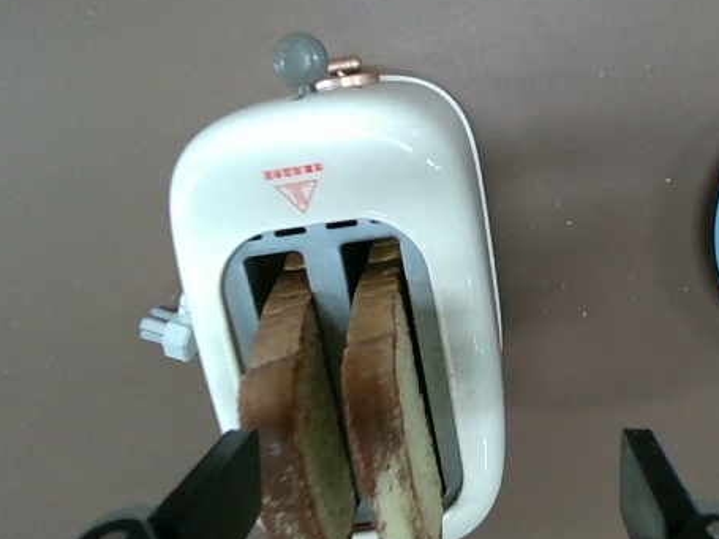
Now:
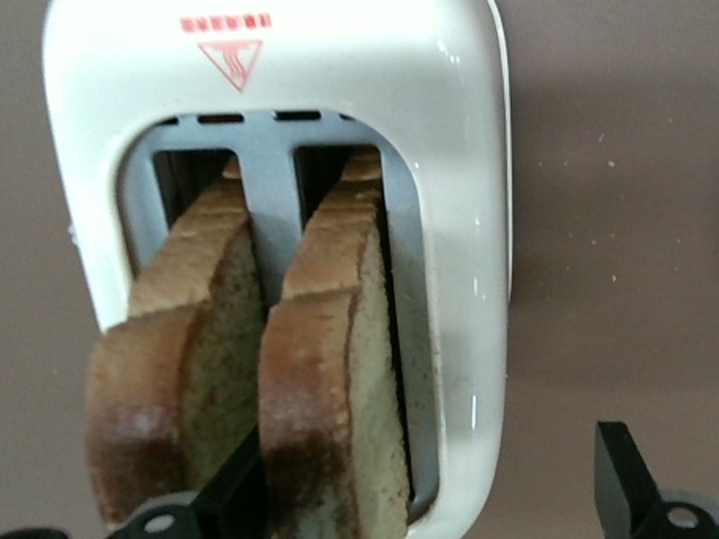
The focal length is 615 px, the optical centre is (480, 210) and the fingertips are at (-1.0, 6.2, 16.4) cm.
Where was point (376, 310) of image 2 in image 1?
[406, 349]
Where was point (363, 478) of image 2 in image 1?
[413, 455]
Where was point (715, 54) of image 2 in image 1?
[636, 130]
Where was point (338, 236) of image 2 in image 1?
[377, 301]
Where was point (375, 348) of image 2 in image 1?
[409, 374]
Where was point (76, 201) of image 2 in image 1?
[194, 298]
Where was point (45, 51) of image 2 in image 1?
[170, 201]
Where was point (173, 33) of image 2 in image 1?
[258, 182]
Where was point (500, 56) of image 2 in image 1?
[471, 151]
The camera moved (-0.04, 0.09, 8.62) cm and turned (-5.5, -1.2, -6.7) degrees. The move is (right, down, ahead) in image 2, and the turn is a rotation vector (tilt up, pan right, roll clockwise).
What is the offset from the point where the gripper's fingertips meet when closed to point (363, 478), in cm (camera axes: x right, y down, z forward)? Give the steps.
In image 1: (413, 455)
Lens distortion: small
Without the rotation = (413, 455) rotated by (5.5, 1.2, 6.7) degrees = (404, 380)
Disparity in y = 380 - 478 = -98 px
Pixels from centre = 380 - 210 = 170 px
Depth = (focal length * move down - pixels from centre * move ahead) / disparity = (615 * 0.09 - 170 * 8.62) / (-98) = (55.35 - 1465.4) / (-98) = -1410.05 / (-98) = 14.4 cm
Right of the camera = (x - centre x) * depth / focal length = (363 - 480) * 14.4 / 615 = -2.7 cm
Down from the camera = (y - centre y) * depth / focal length = (478 - 210) * 14.4 / 615 = 6.3 cm
From the fingertips = (right, down, depth) - fingertips = (-2.7, 6.3, 14.4) - (-1.0, 6.2, 16.4) = (-1.7, 0.1, -2.0) cm
If I closed now, would that point be between the fingertips? yes
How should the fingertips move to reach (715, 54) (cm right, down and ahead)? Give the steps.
In image 1: (636, 130)
Lens distortion: small
Without the rotation = (636, 130) rotated by (5.5, 1.2, 6.7) degrees = (664, 89)
Disparity in x = 664 - 715 = -51 px
Pixels from centre = 664 - 480 = 184 px
Depth = (focal length * move right - pixels from centre * move ahead) / disparity = (615 * (-0.04) - 184 * 8.62) / (-51) = (-24.6 - 1586.08) / (-51) = -1610.68 / (-51) = 31.6 cm
Right of the camera = (x - centre x) * depth / focal length = (715 - 480) * 31.6 / 615 = 12.1 cm
Down from the camera = (y - centre y) * depth / focal length = (54 - 210) * 31.6 / 615 = -8.0 cm
From the fingertips = (right, down, depth) - fingertips = (12.1, -8.0, 31.6) - (-1.0, 6.2, 16.4) = (13.1, -14.2, 15.2) cm
If I closed now, would that point be between the fingertips? no
